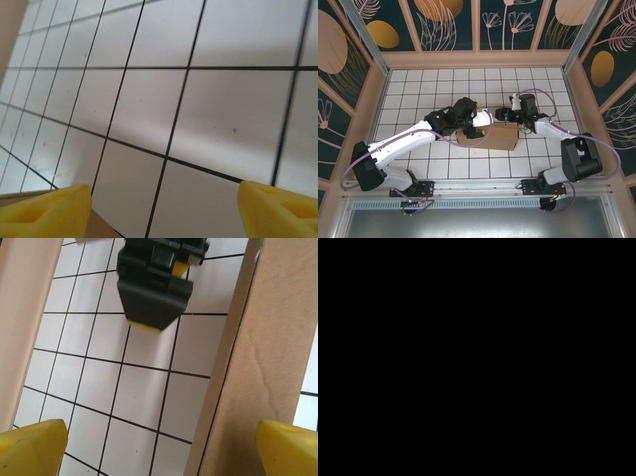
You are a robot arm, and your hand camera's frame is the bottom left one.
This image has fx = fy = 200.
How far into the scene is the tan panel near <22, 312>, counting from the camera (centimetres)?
51.6 centimetres
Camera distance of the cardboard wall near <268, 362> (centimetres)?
10.7 centimetres
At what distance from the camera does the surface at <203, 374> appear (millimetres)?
298 millimetres
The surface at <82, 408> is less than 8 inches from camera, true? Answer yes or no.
no
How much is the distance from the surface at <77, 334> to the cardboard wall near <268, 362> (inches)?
16.6 inches
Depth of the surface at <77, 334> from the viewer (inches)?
17.5 inches
